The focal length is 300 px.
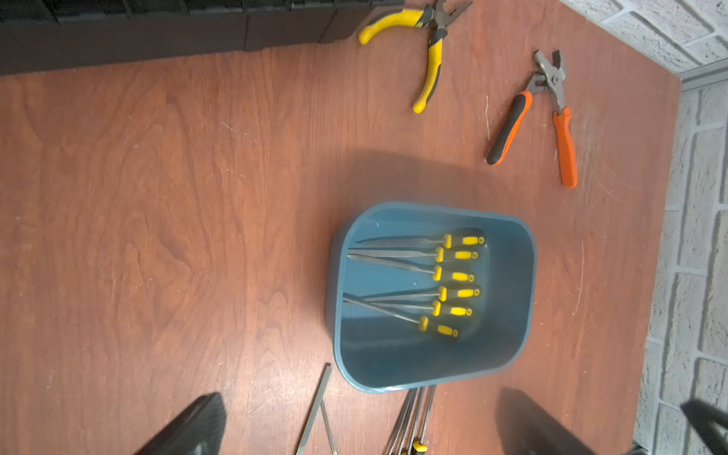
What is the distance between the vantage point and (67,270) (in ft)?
0.749

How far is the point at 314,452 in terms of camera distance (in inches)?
12.55

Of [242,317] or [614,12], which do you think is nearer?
[242,317]

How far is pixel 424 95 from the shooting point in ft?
1.105

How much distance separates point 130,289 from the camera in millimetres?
245

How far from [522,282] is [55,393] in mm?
456

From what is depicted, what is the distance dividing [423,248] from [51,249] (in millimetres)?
336

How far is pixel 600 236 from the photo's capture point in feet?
1.692

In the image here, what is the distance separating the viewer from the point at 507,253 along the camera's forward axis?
0.371 meters

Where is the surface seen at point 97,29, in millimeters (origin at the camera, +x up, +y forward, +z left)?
(108, 174, 154)

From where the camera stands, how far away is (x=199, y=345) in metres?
0.268

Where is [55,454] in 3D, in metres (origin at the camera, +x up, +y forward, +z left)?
(-0.169, 0.230, 0.246)

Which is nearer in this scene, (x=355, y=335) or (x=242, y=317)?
(x=242, y=317)

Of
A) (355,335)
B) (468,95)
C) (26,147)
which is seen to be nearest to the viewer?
(26,147)

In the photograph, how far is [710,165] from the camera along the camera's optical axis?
0.580m

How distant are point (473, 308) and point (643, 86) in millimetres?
522

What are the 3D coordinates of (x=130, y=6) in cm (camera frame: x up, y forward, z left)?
(10.9, 15.8, 12.3)

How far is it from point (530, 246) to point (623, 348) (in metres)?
0.431

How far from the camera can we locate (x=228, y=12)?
0.585ft

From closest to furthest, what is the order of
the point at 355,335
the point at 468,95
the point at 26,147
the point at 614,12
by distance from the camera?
the point at 26,147 < the point at 355,335 < the point at 468,95 < the point at 614,12

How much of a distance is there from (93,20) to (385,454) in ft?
1.463

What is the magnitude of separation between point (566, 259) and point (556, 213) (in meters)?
0.075

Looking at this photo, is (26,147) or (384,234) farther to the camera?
(384,234)
